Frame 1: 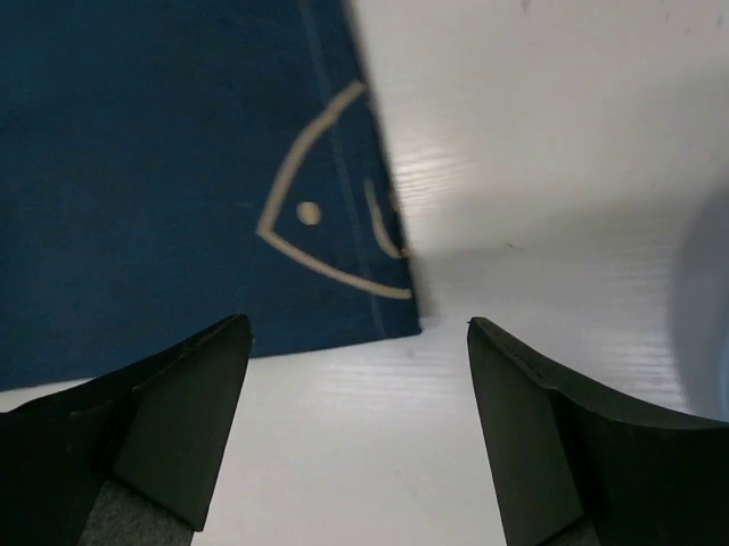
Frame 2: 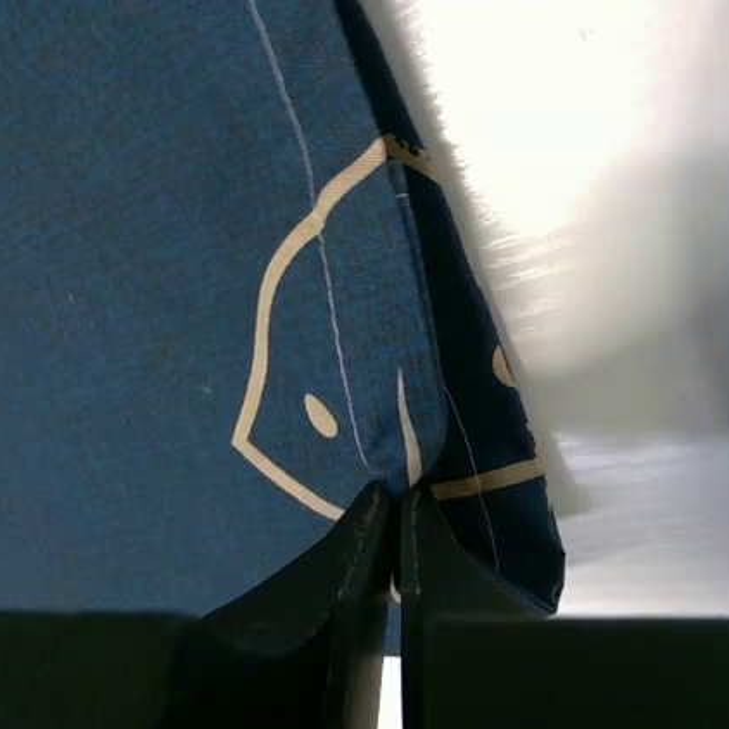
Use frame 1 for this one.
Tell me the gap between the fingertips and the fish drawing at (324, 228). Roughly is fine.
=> 8 centimetres
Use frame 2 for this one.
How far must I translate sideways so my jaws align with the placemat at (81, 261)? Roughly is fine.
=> 8 centimetres left
